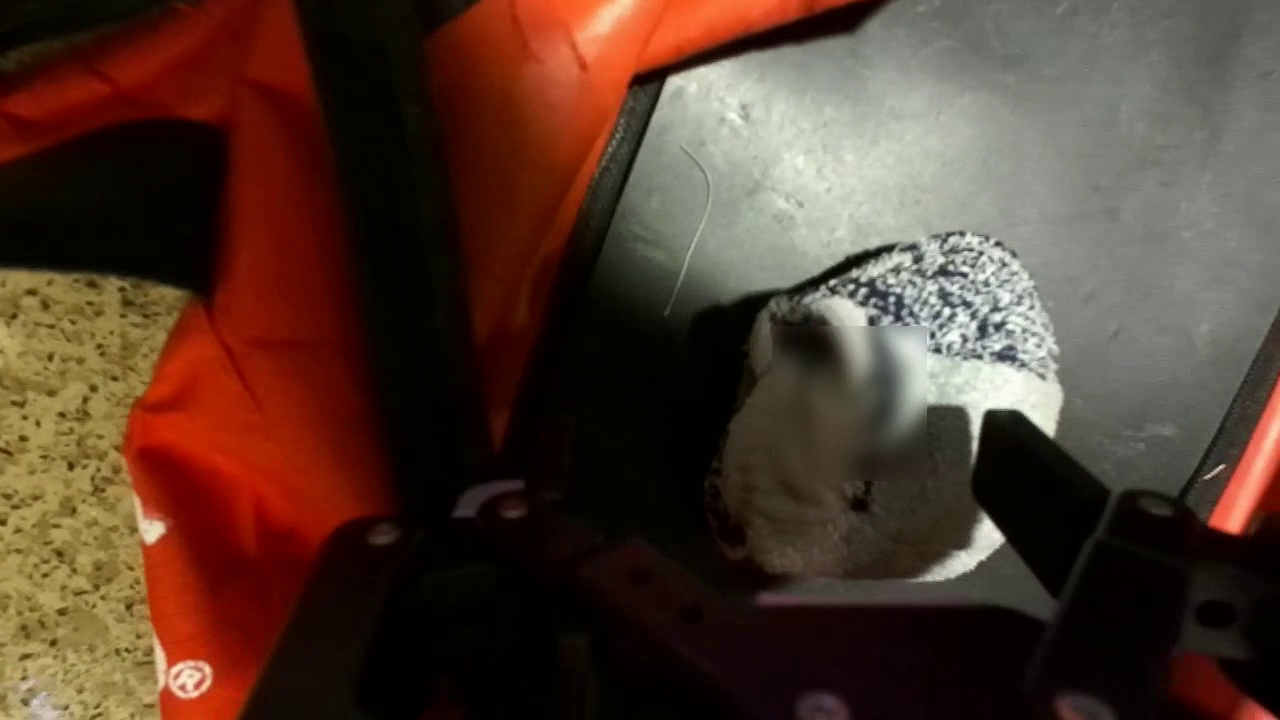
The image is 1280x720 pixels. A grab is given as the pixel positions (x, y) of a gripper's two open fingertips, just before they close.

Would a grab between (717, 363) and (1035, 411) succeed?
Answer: Yes

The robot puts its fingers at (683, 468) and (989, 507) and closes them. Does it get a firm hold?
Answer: Yes

